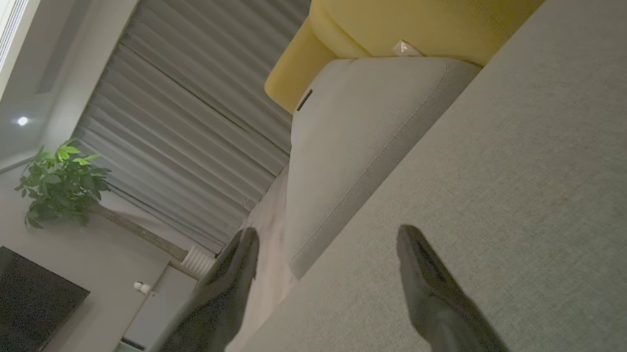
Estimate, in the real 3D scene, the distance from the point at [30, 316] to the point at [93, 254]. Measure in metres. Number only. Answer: 0.96
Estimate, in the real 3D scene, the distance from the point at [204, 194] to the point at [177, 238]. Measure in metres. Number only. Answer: 0.60
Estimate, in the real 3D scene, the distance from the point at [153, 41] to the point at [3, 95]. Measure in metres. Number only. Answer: 1.39
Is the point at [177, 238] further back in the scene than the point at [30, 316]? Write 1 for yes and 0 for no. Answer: 1
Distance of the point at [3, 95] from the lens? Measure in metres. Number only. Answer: 2.96
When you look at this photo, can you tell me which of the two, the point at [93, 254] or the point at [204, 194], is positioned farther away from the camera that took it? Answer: point at [204, 194]
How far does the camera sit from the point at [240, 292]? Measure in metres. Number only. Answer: 0.08
